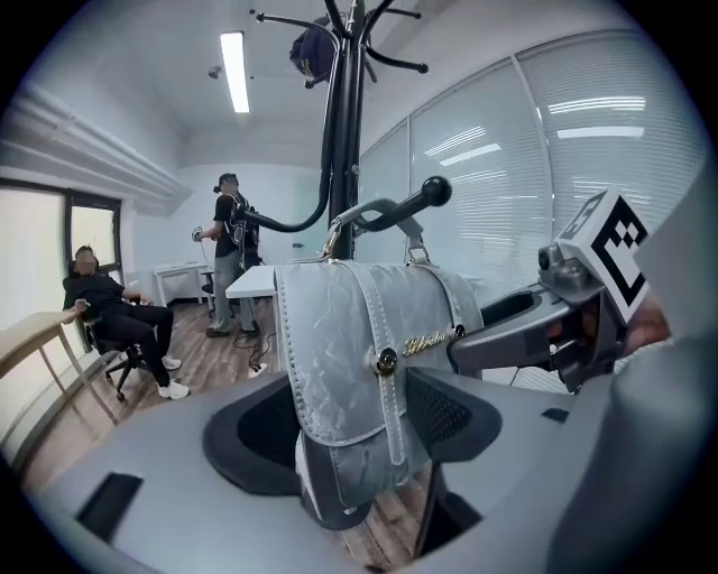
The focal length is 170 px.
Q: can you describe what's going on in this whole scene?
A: a pale grey handbag with studded straps hangs from a black coat rack, with gripper parts close around it. behind it is a white-walled room with a wood-look floor, where one person sits in an office chair and another stands near a table. there are windows on the left and blinds behind glass on the right.
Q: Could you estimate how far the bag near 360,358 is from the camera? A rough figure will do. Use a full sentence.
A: In this image, the depth of the bag near 360,358 is roughly 3 inches.
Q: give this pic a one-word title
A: handbag
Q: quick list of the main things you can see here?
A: handbag, coat rack, two people, tables, office chair, window blinds
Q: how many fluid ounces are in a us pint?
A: 16 fluid ounces
